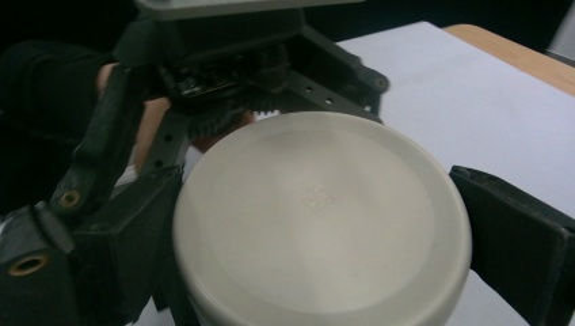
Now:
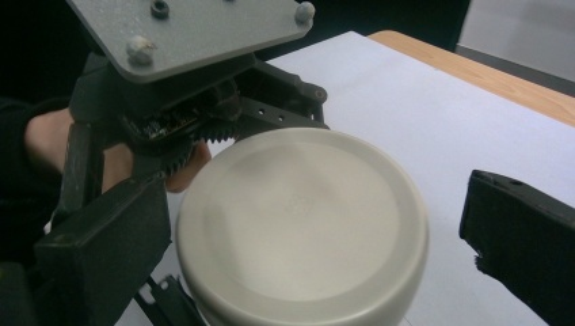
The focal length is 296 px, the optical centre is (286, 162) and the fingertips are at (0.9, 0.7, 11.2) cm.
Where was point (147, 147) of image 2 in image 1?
[180, 103]
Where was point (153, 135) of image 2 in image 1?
[187, 91]
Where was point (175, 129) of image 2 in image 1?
[210, 90]
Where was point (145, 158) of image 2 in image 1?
[177, 114]
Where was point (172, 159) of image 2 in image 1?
[204, 121]
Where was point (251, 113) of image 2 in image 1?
[297, 89]
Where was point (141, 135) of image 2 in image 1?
[175, 88]
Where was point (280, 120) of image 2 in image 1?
[327, 102]
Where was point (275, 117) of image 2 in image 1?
[323, 99]
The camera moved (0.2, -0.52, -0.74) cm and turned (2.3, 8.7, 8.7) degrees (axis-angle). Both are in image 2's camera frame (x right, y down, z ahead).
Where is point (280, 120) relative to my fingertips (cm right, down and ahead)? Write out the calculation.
Match in image 1: (327, 102)
Lens distortion: small
Without the rotation = (327, 102) rotated by (-2.3, -8.7, -8.7) degrees = (273, 113)
Disparity in x = 273 - 280 = -7 px, too small to triangulate
Depth ≈ 15.5 cm
Right of the camera = (x - centre x) * depth / focal length = (280 - 286) * 15.5 / 296 = -0.3 cm
Down from the camera = (y - centre y) * depth / focal length = (120 - 162) * 15.5 / 296 = -2.2 cm
Offset = (right, down, depth) - fingertips = (-0.3, -2.2, 15.5) - (0.9, 0.7, 11.2) = (-1.2, -2.9, 4.3) cm
Between the fingers? no
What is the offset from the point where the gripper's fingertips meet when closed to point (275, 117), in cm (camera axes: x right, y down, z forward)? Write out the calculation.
Match in image 1: (323, 99)
Lens distortion: small
Without the rotation = (323, 99) rotated by (-2.3, -8.7, -8.7) degrees = (269, 110)
Disparity in y = 110 - 117 = -7 px, too small to triangulate
Depth ≈ 15.5 cm
Right of the camera = (x - centre x) * depth / focal length = (275 - 286) * 15.5 / 296 = -0.6 cm
Down from the camera = (y - centre y) * depth / focal length = (117 - 162) * 15.5 / 296 = -2.4 cm
Offset = (right, down, depth) - fingertips = (-0.6, -2.4, 15.5) - (0.9, 0.7, 11.2) = (-1.5, -3.1, 4.3) cm
Between the fingers? no
